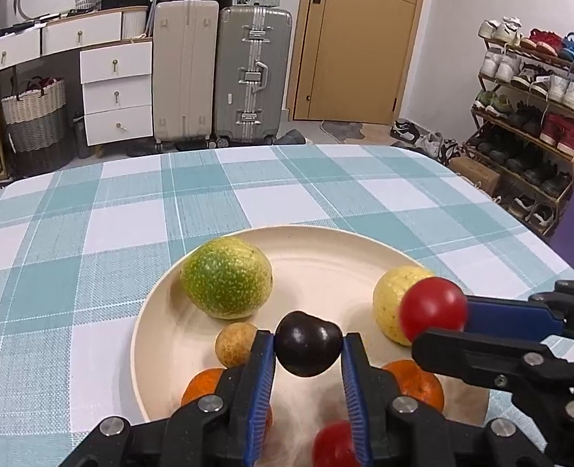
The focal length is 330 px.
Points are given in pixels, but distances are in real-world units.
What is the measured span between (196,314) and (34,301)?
0.163m

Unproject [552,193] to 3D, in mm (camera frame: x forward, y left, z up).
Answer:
(1400, -1495, 262)

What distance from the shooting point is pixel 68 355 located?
0.194 meters

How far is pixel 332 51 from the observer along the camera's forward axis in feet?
7.506

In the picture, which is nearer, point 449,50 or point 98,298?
point 98,298

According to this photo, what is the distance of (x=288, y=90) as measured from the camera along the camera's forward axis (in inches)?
94.09

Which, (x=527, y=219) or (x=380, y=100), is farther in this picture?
(x=380, y=100)

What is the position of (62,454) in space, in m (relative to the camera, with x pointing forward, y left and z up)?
(0.132, 0.144, -0.132)

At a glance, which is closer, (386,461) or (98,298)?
(386,461)

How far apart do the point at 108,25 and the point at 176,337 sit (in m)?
1.886

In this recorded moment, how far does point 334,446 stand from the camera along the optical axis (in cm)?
13.8

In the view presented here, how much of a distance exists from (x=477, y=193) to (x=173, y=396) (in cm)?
56.6

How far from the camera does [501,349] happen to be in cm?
10.5

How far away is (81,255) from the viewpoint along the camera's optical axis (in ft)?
0.939

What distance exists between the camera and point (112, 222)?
0.337 metres

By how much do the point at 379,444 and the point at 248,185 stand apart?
0.394 metres

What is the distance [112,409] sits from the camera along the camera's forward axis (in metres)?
0.169

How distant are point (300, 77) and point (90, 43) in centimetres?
155.8

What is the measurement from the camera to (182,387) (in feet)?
0.600

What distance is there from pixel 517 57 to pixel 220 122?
6.145ft

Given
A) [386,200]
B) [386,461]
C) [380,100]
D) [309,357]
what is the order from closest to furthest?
[386,461] → [309,357] → [386,200] → [380,100]

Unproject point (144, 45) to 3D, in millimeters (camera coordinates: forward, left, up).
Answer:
(1443, 785, 1025)

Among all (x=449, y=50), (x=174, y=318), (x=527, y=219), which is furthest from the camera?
(x=449, y=50)
